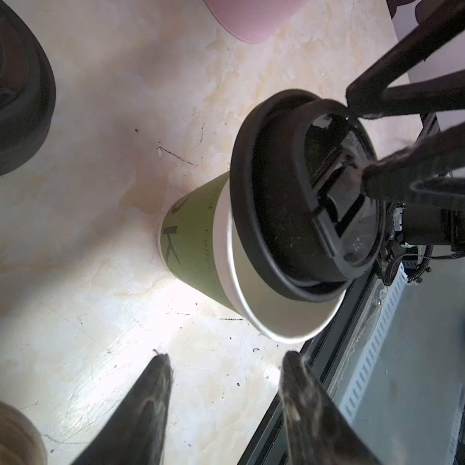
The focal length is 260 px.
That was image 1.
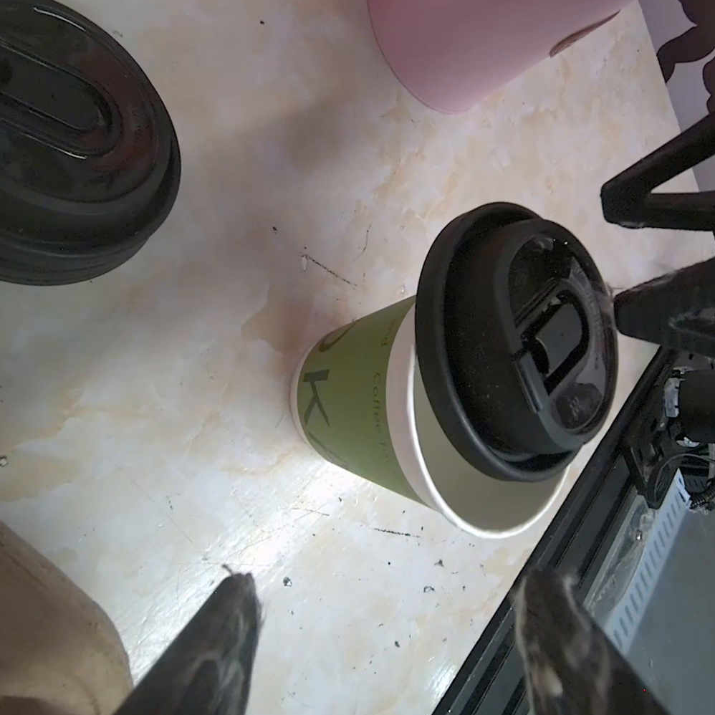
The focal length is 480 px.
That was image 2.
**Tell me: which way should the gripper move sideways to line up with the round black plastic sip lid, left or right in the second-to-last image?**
Right

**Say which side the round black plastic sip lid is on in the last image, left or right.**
Left

